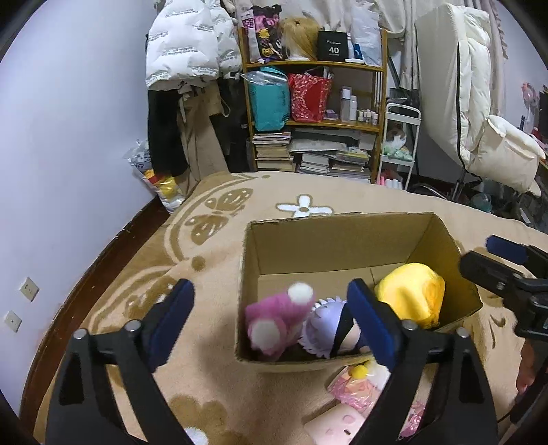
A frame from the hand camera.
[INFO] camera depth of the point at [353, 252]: 26.3 cm
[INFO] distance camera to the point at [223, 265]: 31.7 cm
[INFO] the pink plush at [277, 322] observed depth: 14.6 cm
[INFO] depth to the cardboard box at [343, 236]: 24.2 cm
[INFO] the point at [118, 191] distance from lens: 90.5 cm
